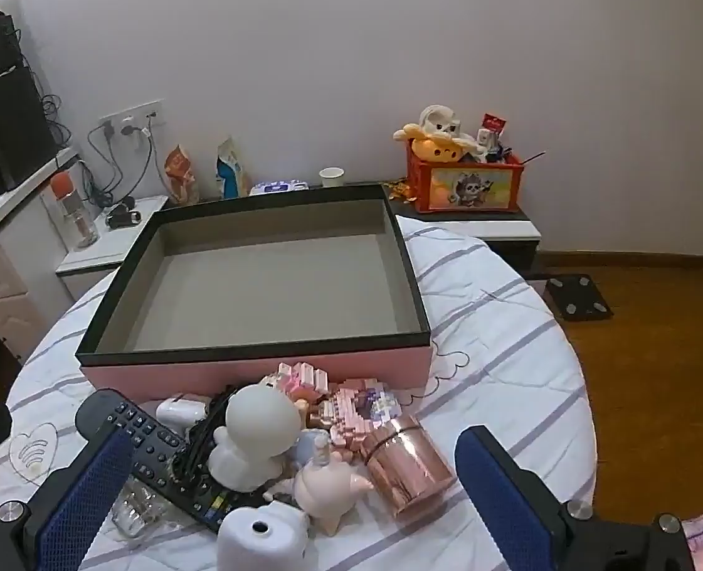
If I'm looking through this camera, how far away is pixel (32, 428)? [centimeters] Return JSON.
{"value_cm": 25}

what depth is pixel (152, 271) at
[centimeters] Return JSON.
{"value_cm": 41}

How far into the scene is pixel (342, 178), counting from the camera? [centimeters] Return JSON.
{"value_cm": 115}

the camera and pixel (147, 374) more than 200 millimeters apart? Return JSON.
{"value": true}

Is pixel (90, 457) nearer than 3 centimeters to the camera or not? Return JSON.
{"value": false}

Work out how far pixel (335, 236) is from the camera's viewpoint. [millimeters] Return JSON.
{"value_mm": 451}

